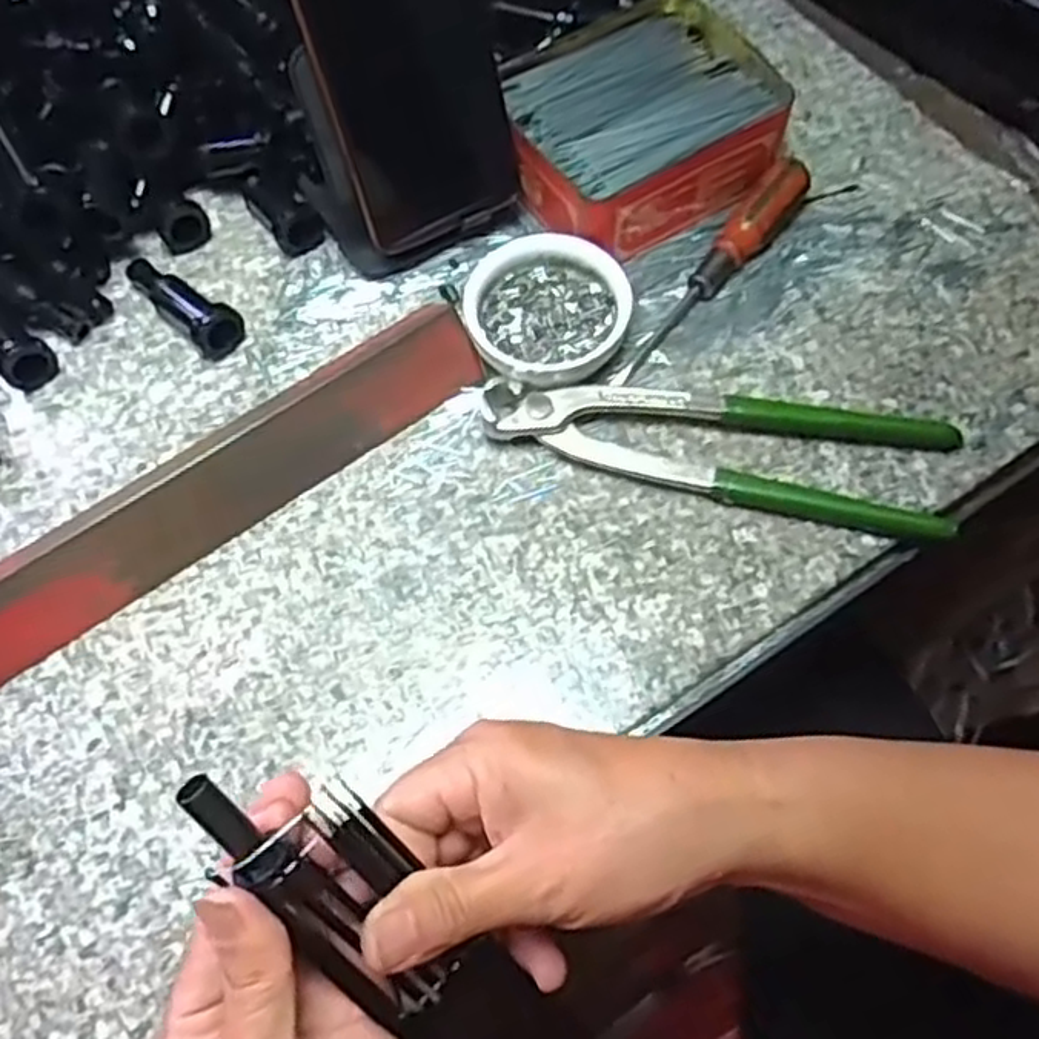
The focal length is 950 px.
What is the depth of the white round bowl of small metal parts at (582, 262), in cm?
42.7
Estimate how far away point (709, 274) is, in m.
0.429
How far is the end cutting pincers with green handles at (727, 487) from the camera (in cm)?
40.5
